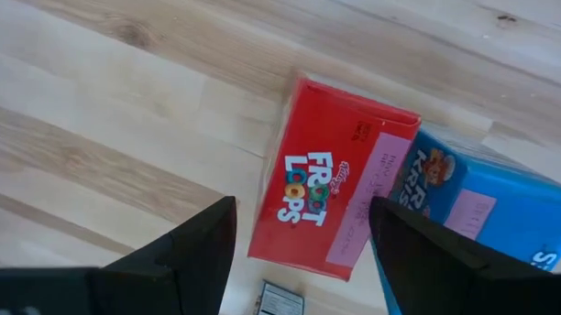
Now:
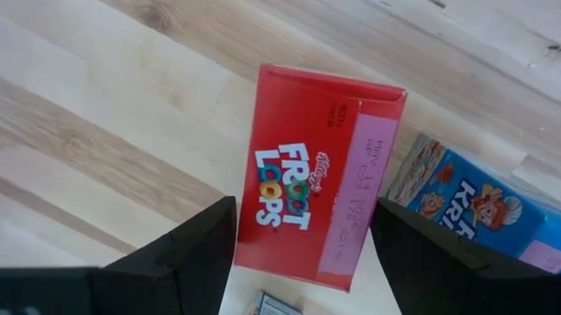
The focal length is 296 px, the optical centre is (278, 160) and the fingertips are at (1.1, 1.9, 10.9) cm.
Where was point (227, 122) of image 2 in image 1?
[212, 125]
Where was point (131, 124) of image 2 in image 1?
[123, 135]
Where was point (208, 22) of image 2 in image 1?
[182, 34]
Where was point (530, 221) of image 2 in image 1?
[459, 173]
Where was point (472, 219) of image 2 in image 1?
[424, 181]
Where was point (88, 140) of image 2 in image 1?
[86, 155]
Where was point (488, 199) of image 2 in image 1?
[435, 161]
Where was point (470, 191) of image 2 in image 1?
[423, 157]
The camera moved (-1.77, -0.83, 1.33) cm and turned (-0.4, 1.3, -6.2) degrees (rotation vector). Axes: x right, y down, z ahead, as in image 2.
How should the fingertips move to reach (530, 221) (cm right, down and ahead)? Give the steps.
Same point in image 1: (459, 173)
Lens distortion: small
Corrected for the turn = (459, 173) rotated by (0.4, -1.3, 6.2) degrees = (448, 190)
Shift in x = 448 - 530 = -82 px
Pixels from centre = 448 - 278 = 170 px
Depth = (focal length * move right - pixels from centre * move ahead) / shift = (296 * (-1.77) - 170 * 1.33) / (-82) = (-523.92 - 226.1) / (-82) = -750.02 / (-82) = 9.1 cm
Right of the camera = (x - centre x) * depth / focal length = (530 - 278) * 9.1 / 296 = 7.7 cm
Down from the camera = (y - centre y) * depth / focal length = (221 - 160) * 9.1 / 296 = 1.9 cm
Offset = (right, down, depth) - fingertips = (7.7, 1.9, 9.1) - (1.1, 1.9, 10.9) = (6.6, 0.0, -1.8) cm
Is that point where the fingertips would close? no
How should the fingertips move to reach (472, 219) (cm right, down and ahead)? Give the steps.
Same point in image 1: (424, 181)
Lens distortion: small
Corrected for the turn = (424, 181) rotated by (0.4, -1.3, 6.2) degrees = (413, 194)
Shift in x = 413 - 472 = -59 px
Pixels from centre = 413 - 278 = 135 px
Depth = (focal length * move right - pixels from centre * move ahead) / shift = (296 * (-1.77) - 135 * 1.33) / (-59) = (-523.92 - 179.55) / (-59) = -703.47 / (-59) = 11.9 cm
Right of the camera = (x - centre x) * depth / focal length = (472 - 278) * 11.9 / 296 = 7.8 cm
Down from the camera = (y - centre y) * depth / focal length = (219 - 160) * 11.9 / 296 = 2.4 cm
Offset = (right, down, depth) - fingertips = (7.8, 2.4, 11.9) - (1.1, 1.9, 10.9) = (6.7, 0.5, 1.0) cm
Is that point where the fingertips would close? no
